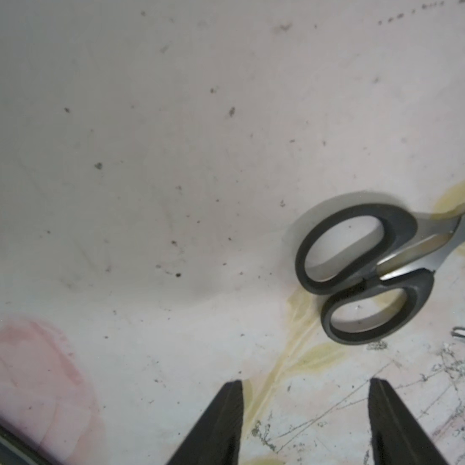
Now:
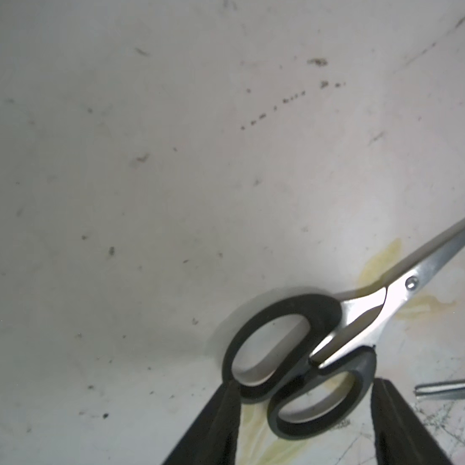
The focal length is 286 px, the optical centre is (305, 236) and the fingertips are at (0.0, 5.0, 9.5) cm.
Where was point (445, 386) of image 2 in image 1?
out of view
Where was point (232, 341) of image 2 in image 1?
[311, 232]
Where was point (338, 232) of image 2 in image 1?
[432, 151]
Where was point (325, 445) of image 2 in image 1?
[358, 363]
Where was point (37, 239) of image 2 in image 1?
[171, 80]
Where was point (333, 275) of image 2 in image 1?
[416, 193]
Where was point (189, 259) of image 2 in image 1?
[296, 140]
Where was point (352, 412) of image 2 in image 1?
[395, 333]
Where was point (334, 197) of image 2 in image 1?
[438, 115]
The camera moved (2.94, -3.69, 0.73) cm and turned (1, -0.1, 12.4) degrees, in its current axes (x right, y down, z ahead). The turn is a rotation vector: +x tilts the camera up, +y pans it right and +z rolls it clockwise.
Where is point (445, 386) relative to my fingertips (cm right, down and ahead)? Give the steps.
Same point in image 1: out of view, so can't triangulate
Depth ~ 13.2 cm
Right of the camera ~ 6.5 cm
Down from the camera ~ 6.5 cm
From the fingertips = (right, down, depth) - fingertips = (6.5, 6.5, 13.2) - (0.0, 5.0, 9.5) = (6.5, 1.5, 3.7) cm
Would the fingertips close on that exact spot? no
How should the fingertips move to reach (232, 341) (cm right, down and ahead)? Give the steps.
Same point in image 1: (311, 232)
Lens distortion: small
With the camera's turn undone = (311, 232) rotated by (-1, 0.1, -12.4) degrees = (311, 236)
Shift in y = 236 - 341 = -105 px
Pixels from centre = 236 - 236 = 0 px
Depth = (focal length * move down - pixels from centre * move ahead) / shift = (286 * (-3.69) - 0 * 0.73) / (-105) = (-1055.34 - 0) / (-105) = -1055.34 / (-105) = 10.1 cm
Right of the camera ~ -2.6 cm
Down from the camera ~ 3.5 cm
From the fingertips = (right, down, depth) - fingertips = (-2.6, 3.5, 10.1) - (0.0, 5.0, 9.5) = (-2.6, -1.5, 0.6) cm
Would the fingertips close on that exact spot? maybe
